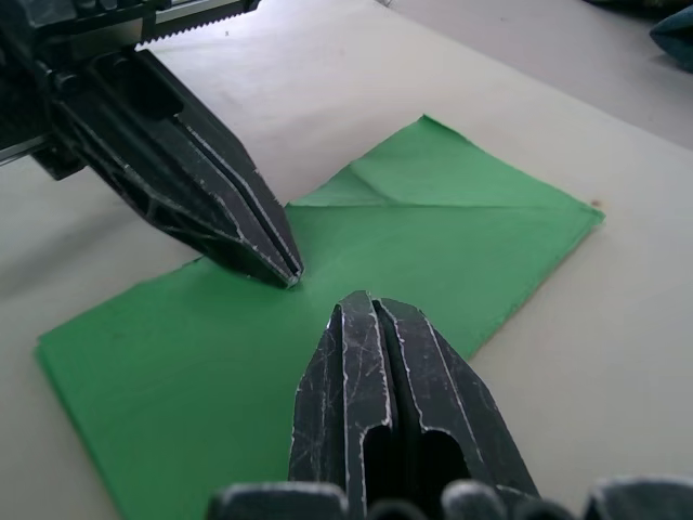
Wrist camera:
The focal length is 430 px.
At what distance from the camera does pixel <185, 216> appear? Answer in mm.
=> Its depth is about 107 mm.
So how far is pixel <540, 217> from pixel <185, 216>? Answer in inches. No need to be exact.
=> Best guess: 5 in.
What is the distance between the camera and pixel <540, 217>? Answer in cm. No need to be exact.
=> Depth: 15 cm.
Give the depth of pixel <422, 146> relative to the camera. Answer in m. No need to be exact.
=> That's 0.19 m.
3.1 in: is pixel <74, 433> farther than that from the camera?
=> yes
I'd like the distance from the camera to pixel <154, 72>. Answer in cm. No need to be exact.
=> Depth: 11 cm.
